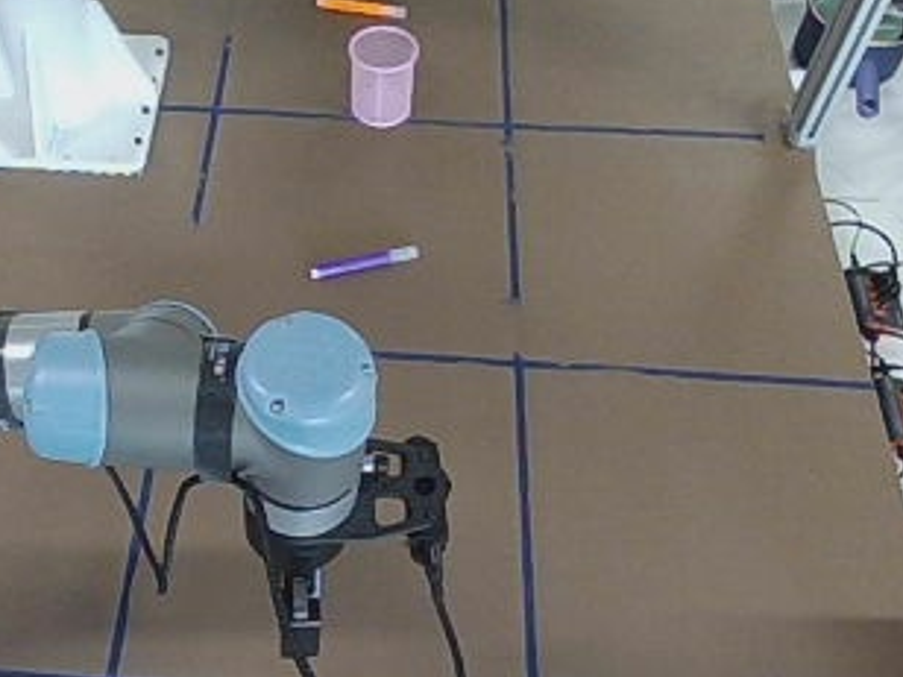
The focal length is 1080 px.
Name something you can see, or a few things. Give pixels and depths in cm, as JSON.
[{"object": "blue saucepan with lid", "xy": [901, 19], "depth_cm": 162.5}]
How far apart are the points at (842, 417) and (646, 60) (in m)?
0.628
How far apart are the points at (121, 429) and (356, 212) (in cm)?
83.8
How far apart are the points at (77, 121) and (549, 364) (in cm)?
70.1
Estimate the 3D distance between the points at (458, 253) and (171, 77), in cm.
50.0
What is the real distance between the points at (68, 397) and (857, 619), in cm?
84.7
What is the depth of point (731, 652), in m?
1.042
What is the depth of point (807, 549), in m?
1.110
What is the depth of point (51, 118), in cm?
140.0
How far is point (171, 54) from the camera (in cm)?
154.5
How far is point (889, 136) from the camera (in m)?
1.604
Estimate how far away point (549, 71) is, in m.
1.535
